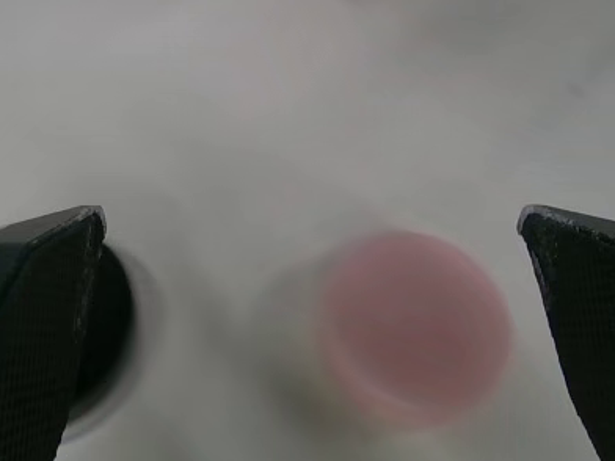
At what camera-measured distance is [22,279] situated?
2.64 inches

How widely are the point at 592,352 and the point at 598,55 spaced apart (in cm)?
22.4

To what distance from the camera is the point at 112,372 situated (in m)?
0.14

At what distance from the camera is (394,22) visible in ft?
0.87

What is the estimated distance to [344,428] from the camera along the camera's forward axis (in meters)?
0.17

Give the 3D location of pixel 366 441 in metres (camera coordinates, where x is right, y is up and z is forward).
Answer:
(0.015, -0.053, 0.164)

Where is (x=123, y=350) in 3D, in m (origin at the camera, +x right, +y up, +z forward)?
(-0.044, -0.028, 0.147)

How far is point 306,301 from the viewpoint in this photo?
18.6 cm

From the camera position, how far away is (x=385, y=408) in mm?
167

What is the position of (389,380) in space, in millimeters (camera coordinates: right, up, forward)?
(21, -39, 169)

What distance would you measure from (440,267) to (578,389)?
99 mm

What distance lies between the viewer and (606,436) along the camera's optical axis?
8.4 cm

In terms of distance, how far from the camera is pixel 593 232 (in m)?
0.09

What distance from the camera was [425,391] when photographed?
6.50 inches

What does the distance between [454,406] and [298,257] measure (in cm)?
6.3
